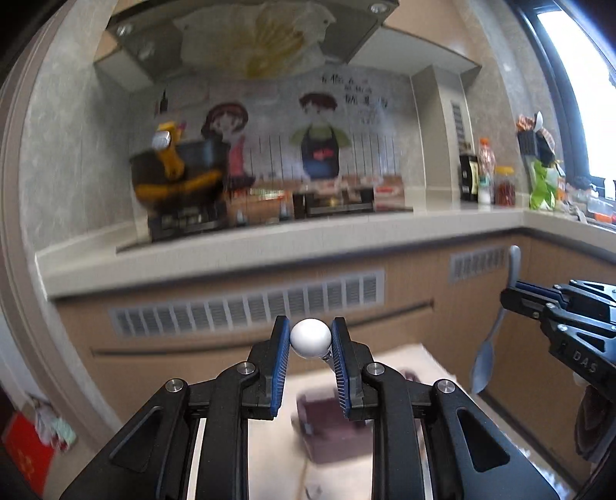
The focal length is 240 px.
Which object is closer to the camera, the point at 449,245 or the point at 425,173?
the point at 449,245

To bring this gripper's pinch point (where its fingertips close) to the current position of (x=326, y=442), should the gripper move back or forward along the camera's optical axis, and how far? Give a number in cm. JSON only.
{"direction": "forward", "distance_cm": 10.3}

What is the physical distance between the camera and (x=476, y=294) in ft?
1.821

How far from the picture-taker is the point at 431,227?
1.414ft

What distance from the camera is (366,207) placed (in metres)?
0.629

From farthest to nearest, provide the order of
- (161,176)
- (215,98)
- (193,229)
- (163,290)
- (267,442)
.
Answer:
1. (215,98)
2. (193,229)
3. (161,176)
4. (163,290)
5. (267,442)

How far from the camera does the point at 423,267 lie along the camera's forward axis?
48.1 cm

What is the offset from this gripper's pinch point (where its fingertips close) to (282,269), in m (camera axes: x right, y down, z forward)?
(-0.046, -0.018, 0.283)

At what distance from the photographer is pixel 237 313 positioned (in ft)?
1.365

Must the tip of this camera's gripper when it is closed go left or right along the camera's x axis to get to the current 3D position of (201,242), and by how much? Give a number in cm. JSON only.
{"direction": "left", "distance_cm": 17.1}

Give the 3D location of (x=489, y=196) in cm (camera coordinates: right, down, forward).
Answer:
(73.0, -25.8, 72.7)

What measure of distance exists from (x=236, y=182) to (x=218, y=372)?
695 mm

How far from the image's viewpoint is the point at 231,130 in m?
0.801

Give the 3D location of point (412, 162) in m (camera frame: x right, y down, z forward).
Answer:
(0.494, -0.469, 0.991)

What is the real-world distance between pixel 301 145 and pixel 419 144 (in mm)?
594

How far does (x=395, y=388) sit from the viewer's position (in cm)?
6.7

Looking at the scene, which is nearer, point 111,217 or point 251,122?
point 111,217

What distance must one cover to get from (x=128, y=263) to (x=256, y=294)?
0.803ft

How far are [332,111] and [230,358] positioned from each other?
0.970m

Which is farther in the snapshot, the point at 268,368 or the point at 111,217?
the point at 111,217

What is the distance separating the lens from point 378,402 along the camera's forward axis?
0.220 ft

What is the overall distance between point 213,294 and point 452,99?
121.5 centimetres

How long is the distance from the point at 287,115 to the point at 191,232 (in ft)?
2.032

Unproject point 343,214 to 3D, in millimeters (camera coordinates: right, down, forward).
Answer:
(91, -120, 604)

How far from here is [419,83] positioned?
2.715 ft

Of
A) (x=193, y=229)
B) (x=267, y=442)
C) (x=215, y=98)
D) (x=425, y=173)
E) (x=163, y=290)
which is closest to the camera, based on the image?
(x=267, y=442)

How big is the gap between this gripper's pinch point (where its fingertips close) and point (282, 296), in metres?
0.302
